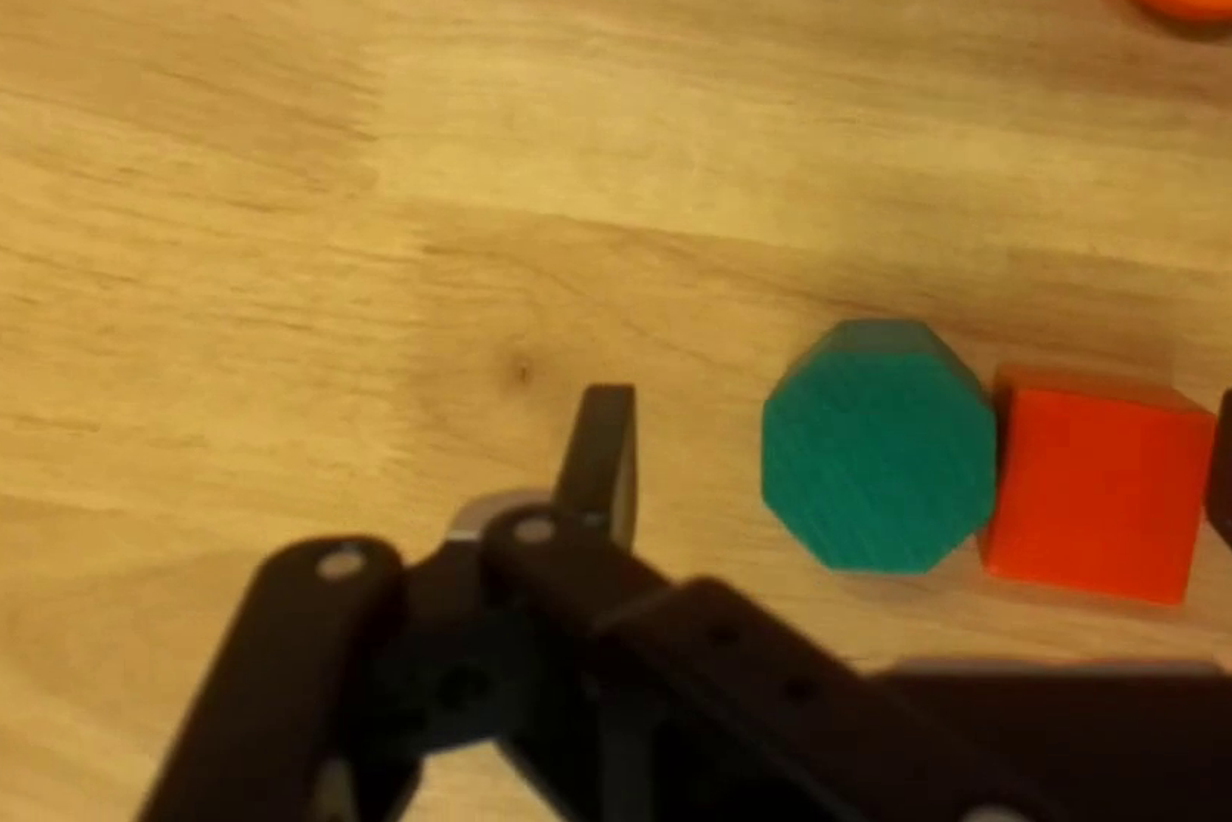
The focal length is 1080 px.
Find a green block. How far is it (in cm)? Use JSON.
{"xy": [875, 413], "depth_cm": 16.6}
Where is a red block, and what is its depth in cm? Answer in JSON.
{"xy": [1092, 527], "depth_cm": 17.5}
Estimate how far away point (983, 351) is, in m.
0.204
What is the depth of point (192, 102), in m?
0.223
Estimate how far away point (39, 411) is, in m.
0.234
